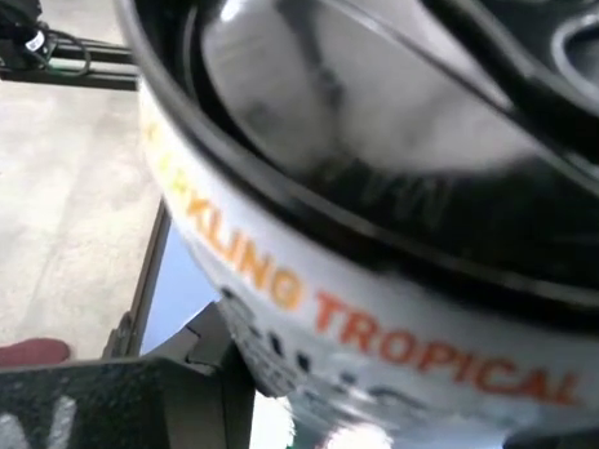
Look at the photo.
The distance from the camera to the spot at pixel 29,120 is 1.6 metres.
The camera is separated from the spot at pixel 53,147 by 1.5 metres.
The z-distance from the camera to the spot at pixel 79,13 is 1.8 metres.
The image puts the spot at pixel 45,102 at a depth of 1.7 metres.
